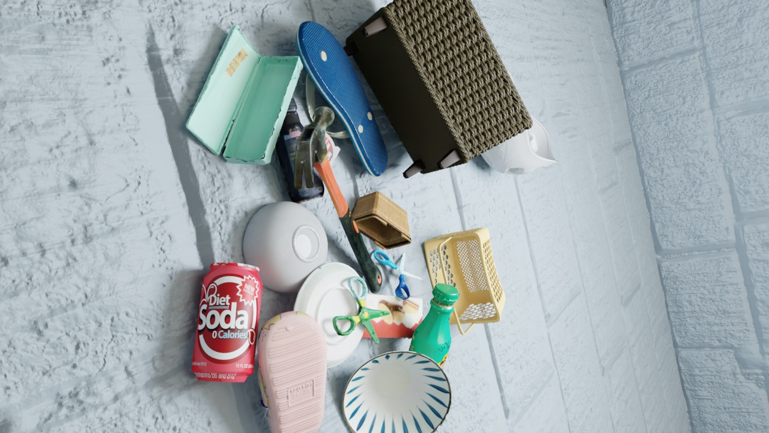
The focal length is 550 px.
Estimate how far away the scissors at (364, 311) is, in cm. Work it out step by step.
Edges: (361, 277), (340, 335)
True size across the line of sight ≈ 9.4 cm
Size in pixels = √((361 − 340)² + (335 − 277)²) = 62 px
Depth = focal length × true size / size in pixels = 550 × 9.4 / 62 = 83.4 cm
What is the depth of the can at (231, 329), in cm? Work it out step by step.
Edges: (234, 262), (221, 381)
True size across the line of sight ≈ 15.1 cm
Size in pixels = √((234 − 221)² + (381 − 262)²) = 120 px
Depth = focal length × true size / size in pixels = 550 × 15.1 / 120 = 69.2 cm
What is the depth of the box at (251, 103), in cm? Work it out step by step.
Edges: (280, 56), (230, 162)
True size across the line of sight ≈ 16.4 cm
Size in pixels = √((280 − 230)² + (162 − 56)²) = 117 px
Depth = focal length × true size / size in pixels = 550 × 16.4 / 117 = 77.1 cm
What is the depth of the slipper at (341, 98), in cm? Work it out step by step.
Edges: (300, 24), (386, 166)
True size across the line of sight ≈ 28.1 cm
Size in pixels = √((386 − 300)² + (166 − 24)²) = 166 px
Depth = focal length × true size / size in pixels = 550 × 28.1 / 166 = 93.1 cm
